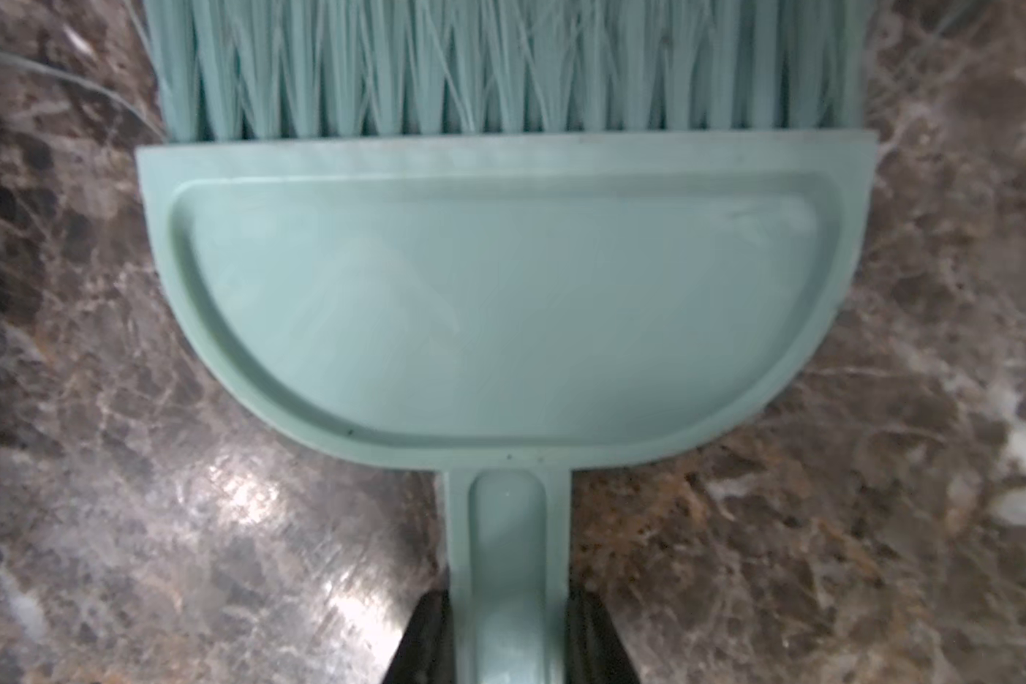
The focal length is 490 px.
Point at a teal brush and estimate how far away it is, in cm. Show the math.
Position in the image: (510, 298)
Edges: (196, 348), (814, 348)
Span in the image = 814 - 196 = 618 px
Physical span ≈ 11.0 cm
Depth = focal length · physical span / span in the image = 490 · 11.0 / 618 = 8.7 cm
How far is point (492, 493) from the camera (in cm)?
9.0
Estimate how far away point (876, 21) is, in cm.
8.7
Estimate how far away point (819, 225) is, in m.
0.085
